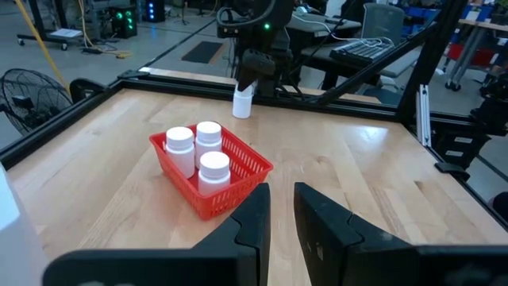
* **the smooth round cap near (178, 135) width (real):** 1.4 inches
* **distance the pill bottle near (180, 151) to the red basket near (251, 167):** 4.1 inches
